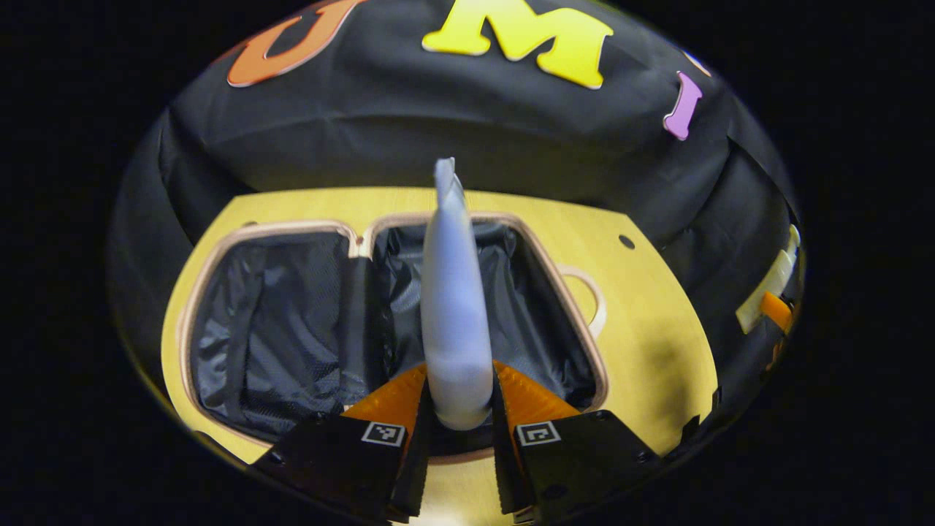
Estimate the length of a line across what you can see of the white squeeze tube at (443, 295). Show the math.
Real size ≈ 2.9 cm
Edges: (420, 298), (483, 291)
Size in the image = √((483 − 420)² + (298 − 291)²) = 63 px
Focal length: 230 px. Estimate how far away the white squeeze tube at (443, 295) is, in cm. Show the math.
Distance = focal length × real size / size in the image = 230 × 2.9 / 63 = 10.6 cm
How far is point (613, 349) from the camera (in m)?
0.28
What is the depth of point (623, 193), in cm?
51.3
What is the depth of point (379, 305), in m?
0.22
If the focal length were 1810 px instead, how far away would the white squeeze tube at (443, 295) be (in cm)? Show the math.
Distance = focal length × real size / size in the image = 1810 × 2.9 / 63 = 83.3 cm
